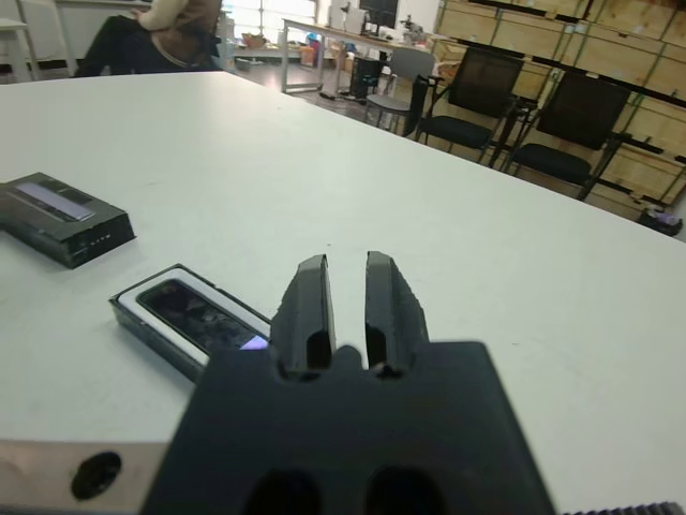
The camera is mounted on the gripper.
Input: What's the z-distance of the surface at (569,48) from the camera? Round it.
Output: Approx. 2.1 m
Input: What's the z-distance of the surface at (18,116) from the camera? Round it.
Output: Approx. 0.4 m
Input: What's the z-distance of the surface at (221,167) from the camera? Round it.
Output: Approx. 0.4 m
